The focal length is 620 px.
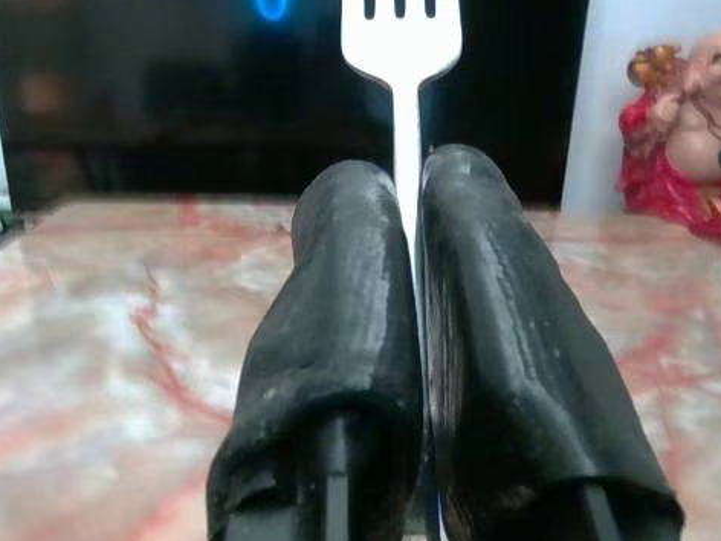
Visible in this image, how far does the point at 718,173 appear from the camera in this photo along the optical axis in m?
1.173

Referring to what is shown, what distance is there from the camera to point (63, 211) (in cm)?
86.5

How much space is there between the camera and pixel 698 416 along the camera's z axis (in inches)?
16.53

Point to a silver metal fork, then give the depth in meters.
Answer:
[402, 45], 0.113 meters

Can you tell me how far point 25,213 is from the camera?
120.4cm

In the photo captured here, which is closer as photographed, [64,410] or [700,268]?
[64,410]

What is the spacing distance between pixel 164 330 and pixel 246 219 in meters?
0.366

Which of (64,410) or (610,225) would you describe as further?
(610,225)

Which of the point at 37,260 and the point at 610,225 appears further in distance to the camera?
the point at 610,225

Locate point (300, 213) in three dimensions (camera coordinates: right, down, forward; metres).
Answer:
(-0.009, -0.008, 0.090)

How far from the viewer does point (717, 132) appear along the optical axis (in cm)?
116.7

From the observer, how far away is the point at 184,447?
36.9cm

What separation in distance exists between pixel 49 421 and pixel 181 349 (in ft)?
0.371

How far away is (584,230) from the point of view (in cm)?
88.2

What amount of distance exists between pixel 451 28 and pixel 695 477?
34.8cm

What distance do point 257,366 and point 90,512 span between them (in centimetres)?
29.2

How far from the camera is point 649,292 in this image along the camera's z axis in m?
0.642

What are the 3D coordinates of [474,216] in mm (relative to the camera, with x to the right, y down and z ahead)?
(14, -7, 77)
